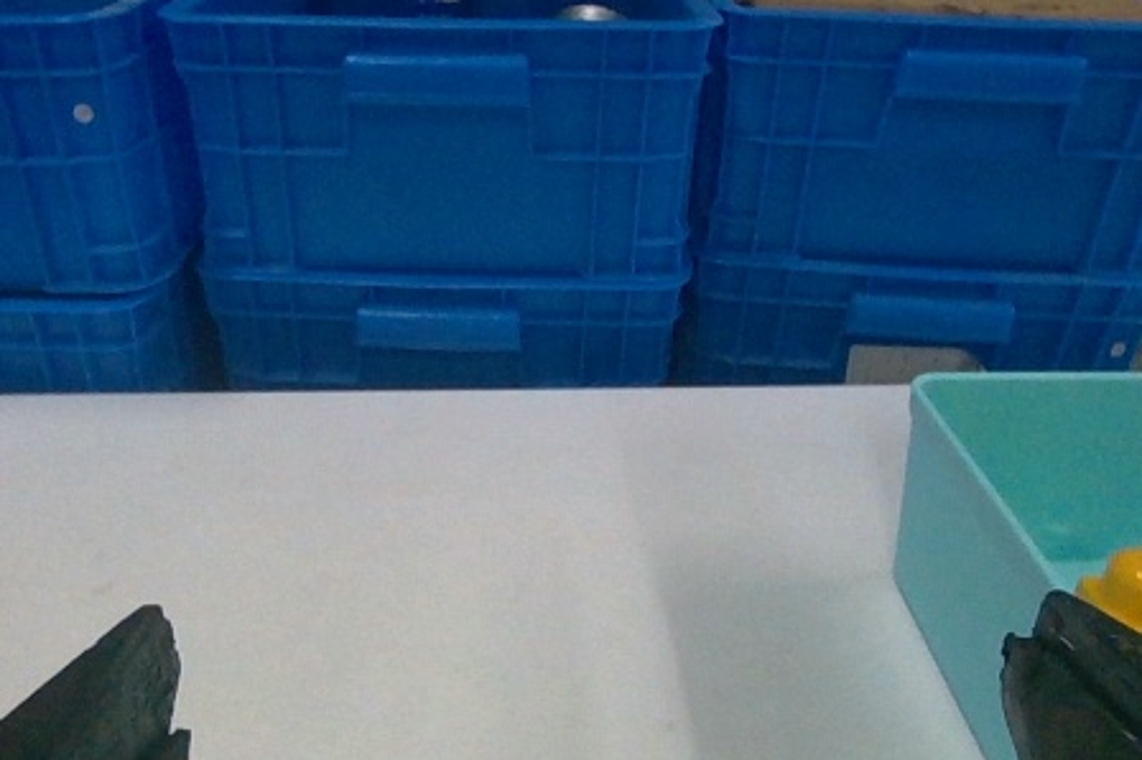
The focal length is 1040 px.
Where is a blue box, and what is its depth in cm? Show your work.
Position in the image: (508, 144)
Opposite edges: (188, 97), (696, 103)
Size in the image = √((696 − 188)² + (103 − 97)²) = 508 px
True size ≈ 29.2 cm
Depth = focal length × true size / size in the image = 1040 × 29.2 / 508 = 59.8 cm
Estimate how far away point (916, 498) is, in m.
0.442
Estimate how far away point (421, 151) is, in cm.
60.4
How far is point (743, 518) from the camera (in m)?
0.522
